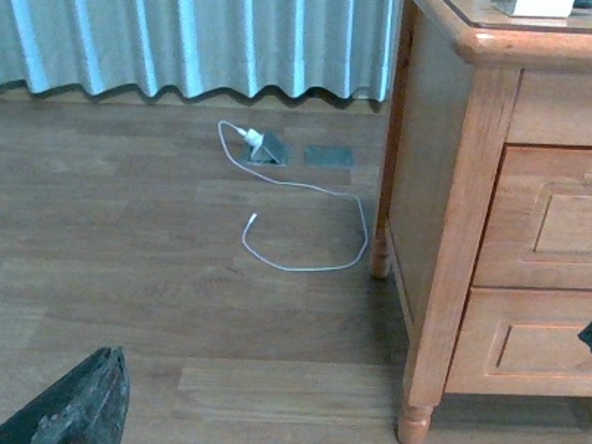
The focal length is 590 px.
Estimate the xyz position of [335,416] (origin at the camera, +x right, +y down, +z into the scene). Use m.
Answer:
(0.052, 0.256, 0.756)

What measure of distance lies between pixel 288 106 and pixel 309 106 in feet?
0.200

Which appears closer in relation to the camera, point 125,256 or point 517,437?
point 517,437

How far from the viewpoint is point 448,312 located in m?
0.581

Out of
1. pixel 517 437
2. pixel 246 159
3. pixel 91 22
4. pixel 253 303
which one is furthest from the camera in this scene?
pixel 91 22

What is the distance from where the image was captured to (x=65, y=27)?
1.643 meters

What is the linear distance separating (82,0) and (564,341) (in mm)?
1470

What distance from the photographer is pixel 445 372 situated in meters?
0.631

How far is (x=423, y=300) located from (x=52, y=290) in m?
0.660

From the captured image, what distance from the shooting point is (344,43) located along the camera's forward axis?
5.430ft

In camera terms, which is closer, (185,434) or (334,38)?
(185,434)

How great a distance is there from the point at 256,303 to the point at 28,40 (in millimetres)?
1141

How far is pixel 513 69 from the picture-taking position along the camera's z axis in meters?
0.448

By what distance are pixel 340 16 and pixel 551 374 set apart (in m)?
1.239

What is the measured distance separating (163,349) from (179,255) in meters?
0.250

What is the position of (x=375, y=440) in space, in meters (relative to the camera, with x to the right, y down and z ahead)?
(0.100, 0.275, 0.723)

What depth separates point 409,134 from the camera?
0.765m

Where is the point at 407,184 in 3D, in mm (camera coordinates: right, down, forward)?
(145, -48, 765)

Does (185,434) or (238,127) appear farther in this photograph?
(238,127)

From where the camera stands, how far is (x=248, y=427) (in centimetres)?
74.0

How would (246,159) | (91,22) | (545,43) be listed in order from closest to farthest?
(545,43), (246,159), (91,22)

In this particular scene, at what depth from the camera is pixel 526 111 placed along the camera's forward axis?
469 millimetres

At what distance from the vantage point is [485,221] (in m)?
0.526
